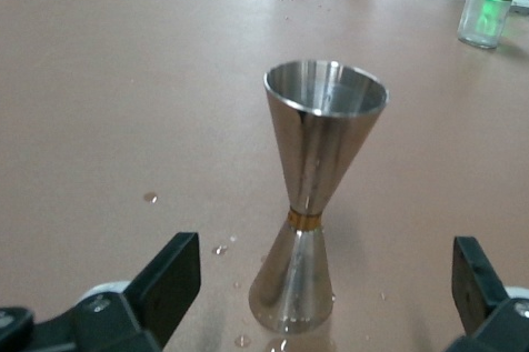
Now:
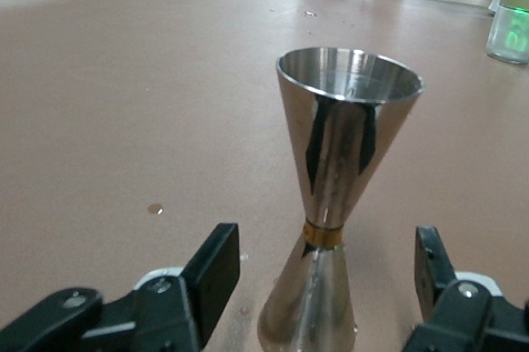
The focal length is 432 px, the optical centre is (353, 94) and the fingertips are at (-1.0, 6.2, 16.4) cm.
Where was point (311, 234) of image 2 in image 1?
[295, 220]
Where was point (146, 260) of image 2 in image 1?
[146, 245]
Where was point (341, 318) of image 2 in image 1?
[321, 289]
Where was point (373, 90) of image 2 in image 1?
[347, 99]
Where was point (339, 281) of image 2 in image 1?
[319, 258]
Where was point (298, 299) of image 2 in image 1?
[284, 274]
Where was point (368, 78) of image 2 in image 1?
[343, 86]
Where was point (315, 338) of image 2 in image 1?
[298, 306]
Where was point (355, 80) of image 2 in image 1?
[331, 88]
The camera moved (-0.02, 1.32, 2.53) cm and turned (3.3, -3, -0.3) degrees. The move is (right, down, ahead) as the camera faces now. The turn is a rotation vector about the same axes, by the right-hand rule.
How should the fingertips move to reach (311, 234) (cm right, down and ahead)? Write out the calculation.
Match in image 1: (295, 220)
Lens distortion: small
Corrected for the turn = (295, 220) rotated by (-3.3, 3, 0.3) degrees = (316, 246)
Disparity in y = 246 - 234 = 12 px
Pixels from centre = 246 - 94 = 152 px
Depth = (focal length * move down - pixels from centre * move ahead) / disparity = (432 * 1.32 - 152 * 2.53) / 12 = (570.24 - 384.56) / 12 = 185.68 / 12 = 15.5 cm
Right of the camera = (x - centre x) * depth / focal length = (311 - 353) * 15.5 / 432 = -1.5 cm
Down from the camera = (y - centre y) * depth / focal length = (234 - 94) * 15.5 / 432 = 5.0 cm
From the fingertips = (right, down, depth) - fingertips = (-1.5, 5.0, 15.5) - (-1.0, 6.2, 16.4) = (-0.5, -1.2, -0.9) cm
Between the fingers? maybe
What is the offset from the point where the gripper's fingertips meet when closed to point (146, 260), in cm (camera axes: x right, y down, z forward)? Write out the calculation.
Match in image 1: (146, 245)
Lens distortion: small
Corrected for the turn = (146, 245) rotated by (-3.3, 3, 0.3) degrees = (168, 269)
Disparity in x = 168 - 146 = 22 px
Pixels from centre = 168 - 353 = -185 px
Depth = (focal length * move right - pixels from centre * move ahead) / disparity = (432 * (-0.02) - (-185) * 2.53) / 22 = (-8.64 - (-468.05)) / 22 = 459.41 / 22 = 20.9 cm
Right of the camera = (x - centre x) * depth / focal length = (146 - 353) * 20.9 / 432 = -10.0 cm
Down from the camera = (y - centre y) * depth / focal length = (260 - 94) * 20.9 / 432 = 8.0 cm
From the fingertips = (right, down, depth) - fingertips = (-10.0, 8.0, 20.9) - (-1.0, 6.2, 16.4) = (-9.0, 1.8, 4.5) cm
Between the fingers? no
